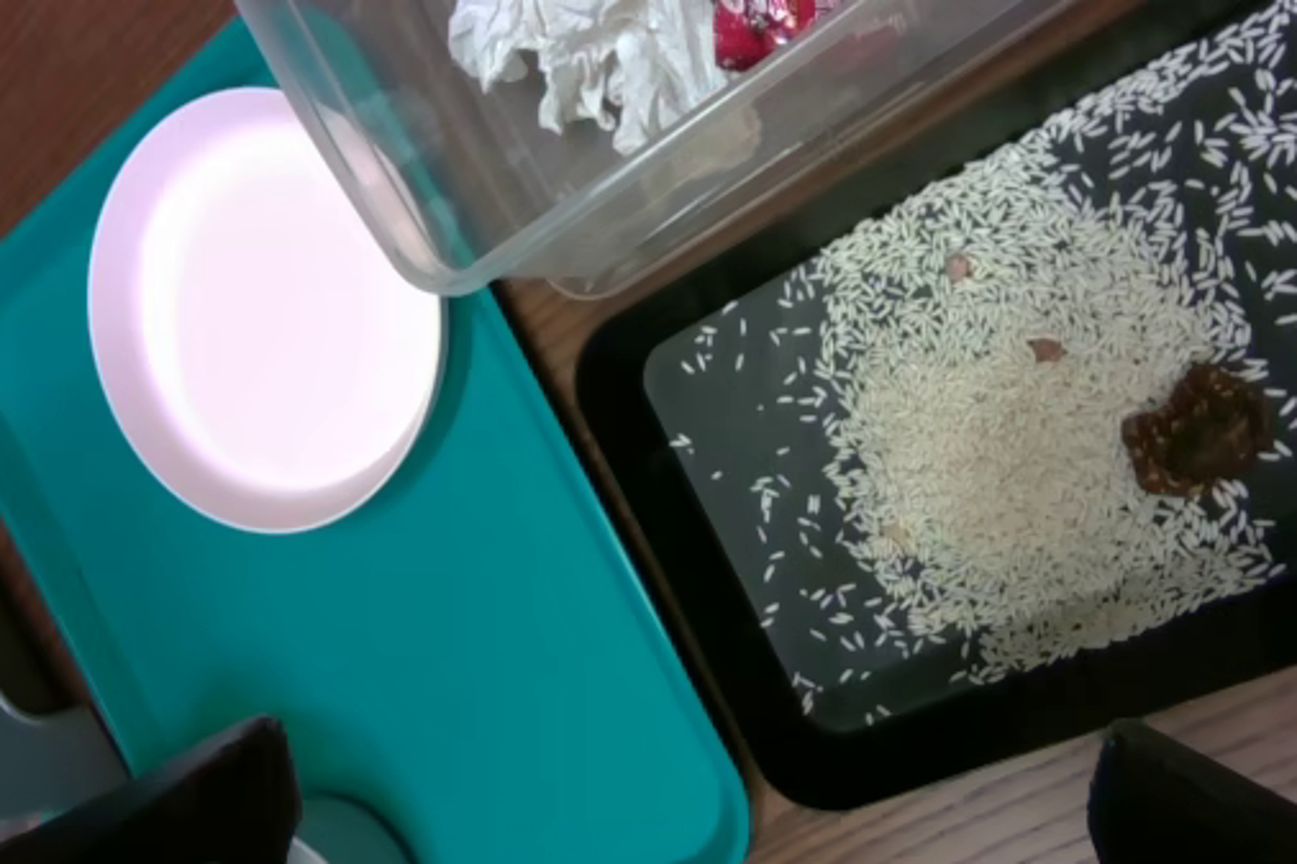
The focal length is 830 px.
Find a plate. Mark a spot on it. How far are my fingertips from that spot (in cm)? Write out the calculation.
Where the fingertips would meet: at (687, 764), depth ≈ 9.5 cm
Plate: at (267, 337), depth ≈ 36.9 cm
Forward = object depth - fingertip depth = 36.9 - 9.5 = 27.4 cm
Right of the fingertips ≈ -18.8 cm
Down from the fingertips ≈ -8.9 cm
Straight-line distance = √(forward² + right² + down²) = √(27.4² + (-18.8)² + (-8.9)²) = 34.4 cm
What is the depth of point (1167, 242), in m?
0.262
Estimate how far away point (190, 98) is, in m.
0.359
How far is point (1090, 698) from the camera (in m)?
0.286
